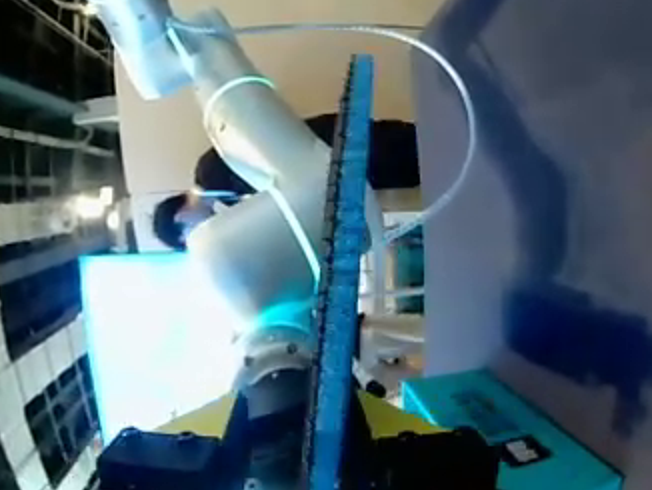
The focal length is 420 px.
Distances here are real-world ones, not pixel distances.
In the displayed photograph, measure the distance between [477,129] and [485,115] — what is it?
39mm

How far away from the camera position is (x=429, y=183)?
86.5cm

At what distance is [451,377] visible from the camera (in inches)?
25.10

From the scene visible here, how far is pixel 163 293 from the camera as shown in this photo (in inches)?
54.96

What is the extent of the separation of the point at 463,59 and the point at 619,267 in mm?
452

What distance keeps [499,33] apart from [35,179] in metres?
5.83

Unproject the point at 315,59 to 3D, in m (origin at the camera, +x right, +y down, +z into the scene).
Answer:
(-0.046, -0.921, 1.958)

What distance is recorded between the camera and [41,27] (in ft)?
13.85

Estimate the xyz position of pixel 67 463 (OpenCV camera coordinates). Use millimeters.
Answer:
(-3723, 3259, 4752)

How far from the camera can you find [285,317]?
349 mm

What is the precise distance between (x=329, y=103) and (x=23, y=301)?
4.73m

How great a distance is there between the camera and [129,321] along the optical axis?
137.9 cm

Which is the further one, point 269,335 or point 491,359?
point 491,359

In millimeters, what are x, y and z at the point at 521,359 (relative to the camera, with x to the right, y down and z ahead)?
(273, 159, 532)

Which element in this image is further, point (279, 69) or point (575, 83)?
point (279, 69)

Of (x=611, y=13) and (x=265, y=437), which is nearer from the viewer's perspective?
(x=265, y=437)

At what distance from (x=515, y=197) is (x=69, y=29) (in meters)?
6.66

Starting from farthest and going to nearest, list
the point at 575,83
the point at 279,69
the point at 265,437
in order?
the point at 279,69
the point at 575,83
the point at 265,437

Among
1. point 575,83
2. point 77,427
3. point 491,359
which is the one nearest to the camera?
point 575,83

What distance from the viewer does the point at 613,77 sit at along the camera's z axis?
12.32 inches

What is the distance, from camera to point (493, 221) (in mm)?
608

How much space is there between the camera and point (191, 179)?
6.749 ft

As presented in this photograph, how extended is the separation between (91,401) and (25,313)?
2.00 meters
